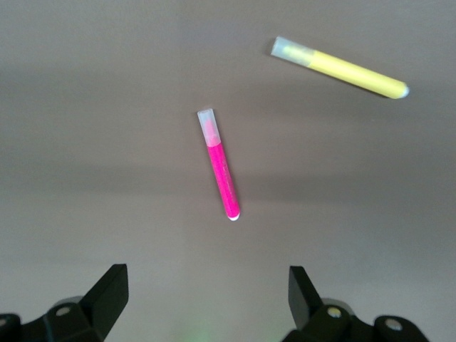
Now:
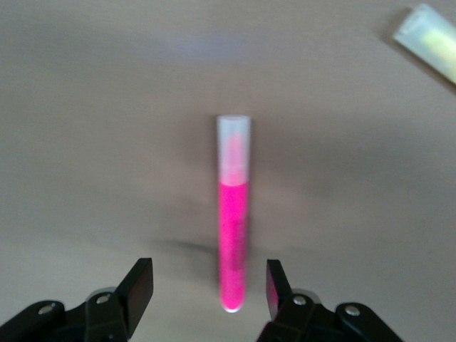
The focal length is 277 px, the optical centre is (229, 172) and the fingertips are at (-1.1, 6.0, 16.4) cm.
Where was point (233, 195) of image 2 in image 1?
[215, 151]
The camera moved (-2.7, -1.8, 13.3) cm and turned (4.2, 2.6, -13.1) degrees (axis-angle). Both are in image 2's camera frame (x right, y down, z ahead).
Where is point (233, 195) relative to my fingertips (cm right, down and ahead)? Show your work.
Same point in image 1: (215, 151)
Lens distortion: small
Without the rotation = (215, 151) rotated by (-4.2, -2.6, 13.1) degrees = (205, 167)
Parallax in x = 205 − 233 = -28 px
Pixels from centre = 205 − 229 = -24 px
Depth = (focal length × move right − pixels from centre × move ahead) ÷ parallax = (277 × (-2.7) − (-24) × 13.3) ÷ (-28) = (-747.9 − (-319.2)) ÷ (-28) = -428.7 ÷ (-28) = 15.3 cm
Right of the camera = (x − centre x) × depth ÷ focal length = (233 − 229) × 15.3 ÷ 277 = 0.2 cm
Down from the camera = (y − centre y) × depth ÷ focal length = (195 − 172) × 15.3 ÷ 277 = 1.3 cm
Offset = (right, down, depth) − fingertips = (0.2, 1.3, 15.3) − (-1.1, 6.0, 16.4) = (1.3, -4.7, -1.1) cm
Between the fingers? no
